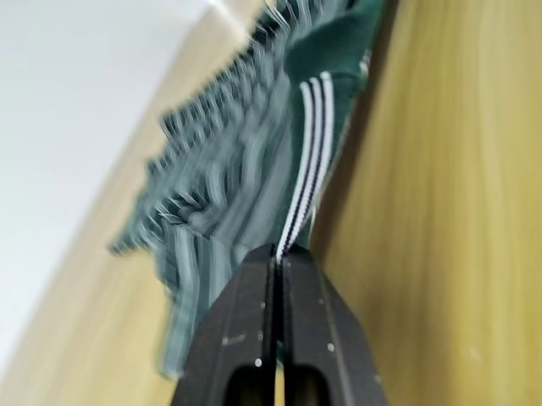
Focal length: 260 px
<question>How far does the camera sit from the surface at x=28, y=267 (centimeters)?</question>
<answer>Approximately 55.4 cm.</answer>
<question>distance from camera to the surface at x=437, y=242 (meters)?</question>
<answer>Roughly 0.100 m from the viewpoint.</answer>
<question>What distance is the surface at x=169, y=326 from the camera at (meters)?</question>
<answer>0.182 m.</answer>
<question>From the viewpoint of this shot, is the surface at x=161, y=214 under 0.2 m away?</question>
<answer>nope</answer>
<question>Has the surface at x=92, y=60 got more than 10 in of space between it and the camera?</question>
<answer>yep</answer>
